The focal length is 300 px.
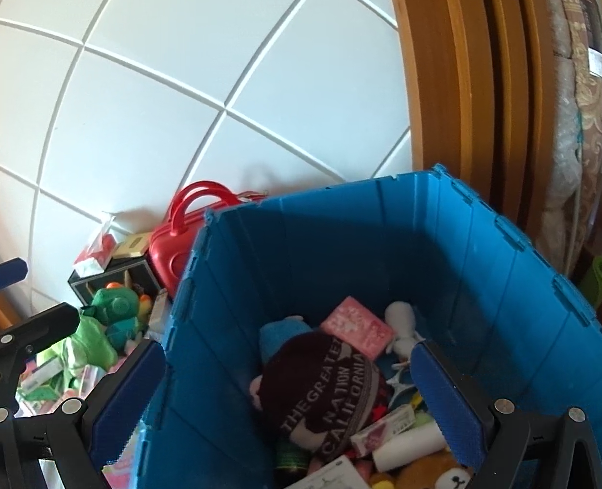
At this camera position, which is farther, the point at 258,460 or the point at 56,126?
the point at 56,126

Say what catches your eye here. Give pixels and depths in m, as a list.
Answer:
- brown bear toy (432, 488): 0.243 m

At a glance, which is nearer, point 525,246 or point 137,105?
point 525,246

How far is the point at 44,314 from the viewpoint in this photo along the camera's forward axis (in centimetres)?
10.8

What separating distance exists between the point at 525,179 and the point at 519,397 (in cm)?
73.4

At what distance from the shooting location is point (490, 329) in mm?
333

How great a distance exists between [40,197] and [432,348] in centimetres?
98.1

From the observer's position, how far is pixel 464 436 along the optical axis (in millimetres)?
64

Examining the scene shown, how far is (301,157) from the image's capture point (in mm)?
731

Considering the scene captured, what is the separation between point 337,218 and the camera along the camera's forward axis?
1.648ft

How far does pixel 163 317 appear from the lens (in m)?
0.613

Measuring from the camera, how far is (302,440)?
0.328 metres

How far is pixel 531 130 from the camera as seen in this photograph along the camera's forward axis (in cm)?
62.3

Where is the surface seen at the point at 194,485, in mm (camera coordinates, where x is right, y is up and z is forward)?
(-89, -205, 182)

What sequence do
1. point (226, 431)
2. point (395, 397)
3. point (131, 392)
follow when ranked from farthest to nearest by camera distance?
point (395, 397) → point (226, 431) → point (131, 392)

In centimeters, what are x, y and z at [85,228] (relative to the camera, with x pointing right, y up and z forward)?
(-62.4, 5.3, 70.9)

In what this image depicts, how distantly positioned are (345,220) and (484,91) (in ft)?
1.572

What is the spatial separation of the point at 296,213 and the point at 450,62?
51.5cm
